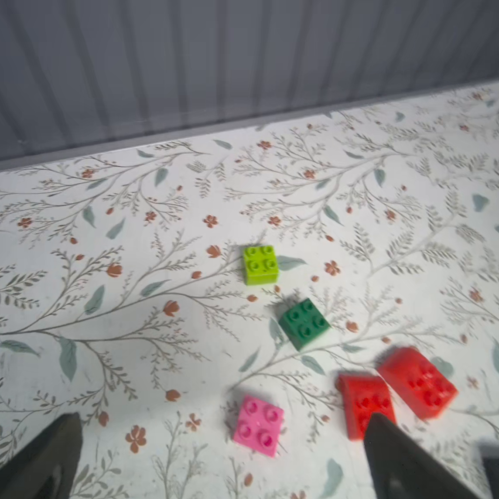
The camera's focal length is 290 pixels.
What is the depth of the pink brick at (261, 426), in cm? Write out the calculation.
Actual size ≈ 3.2 cm
Edge pixels: (238, 419), (279, 432)
Size in pixels = sqrt((279 - 238)^2 + (432 - 419)^2) = 43 px
Depth = focal length * actual size / size in pixels = 290 * 3.2 / 43 = 21.6 cm
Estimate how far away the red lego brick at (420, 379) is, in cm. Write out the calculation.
Actual size ≈ 3.6 cm
Edge pixels: (402, 398), (434, 366)
Size in pixels = sqrt((434 - 402)^2 + (398 - 366)^2) = 45 px
Depth = focal length * actual size / size in pixels = 290 * 3.6 / 45 = 23.2 cm
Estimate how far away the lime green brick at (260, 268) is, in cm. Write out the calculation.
Actual size ≈ 3.7 cm
Edge pixels: (259, 246), (262, 284)
Size in pixels = sqrt((262 - 259)^2 + (284 - 246)^2) = 38 px
Depth = focal length * actual size / size in pixels = 290 * 3.7 / 38 = 28.2 cm
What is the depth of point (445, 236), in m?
0.332
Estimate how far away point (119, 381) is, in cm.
25.2
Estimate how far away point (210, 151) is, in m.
0.403
